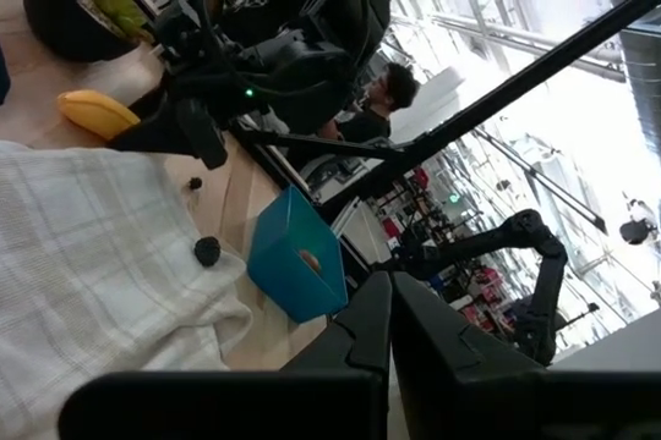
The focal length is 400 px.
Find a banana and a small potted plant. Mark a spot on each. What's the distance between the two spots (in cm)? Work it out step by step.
Banana: at (89, 108), depth ≈ 35.5 cm
Small potted plant: at (92, 31), depth ≈ 38.6 cm
Offset across the image ≈ 8.7 cm
Depth offset = 38.6 − 35.5 = 3.1 cm
Total distance = √(offset across the image² + depth offset²) = √(8.7² + 3.1²) = 9.2 cm
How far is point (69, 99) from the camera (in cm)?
34.5
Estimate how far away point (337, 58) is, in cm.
36.1
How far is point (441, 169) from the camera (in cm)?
441.0
